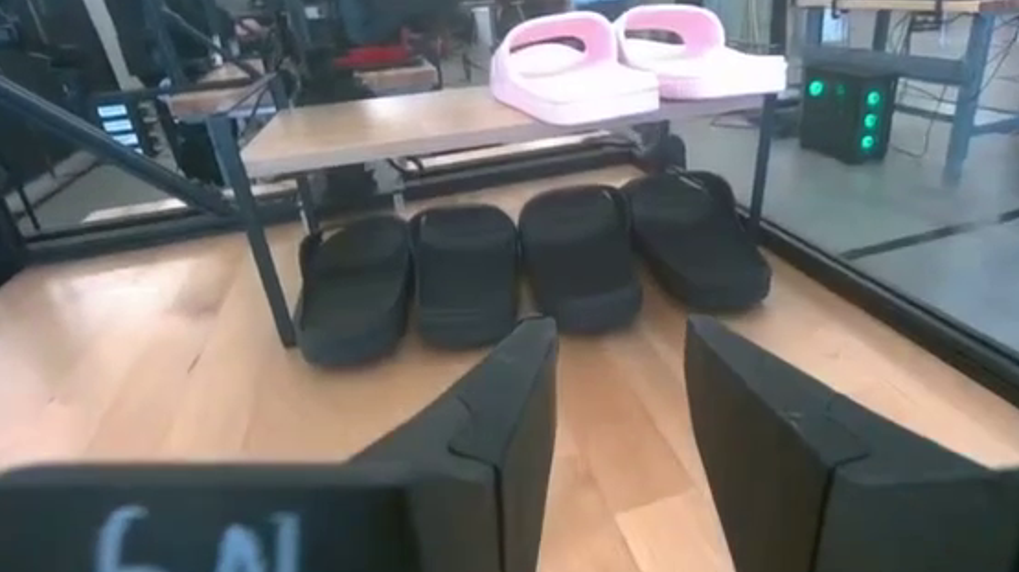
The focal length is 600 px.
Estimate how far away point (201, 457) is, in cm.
35.7
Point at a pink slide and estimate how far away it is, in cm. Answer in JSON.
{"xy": [572, 87], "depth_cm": 42.2}
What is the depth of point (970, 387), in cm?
36.7
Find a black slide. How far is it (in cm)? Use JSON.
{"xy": [576, 223], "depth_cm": 54.2}
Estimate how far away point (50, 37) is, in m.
1.90
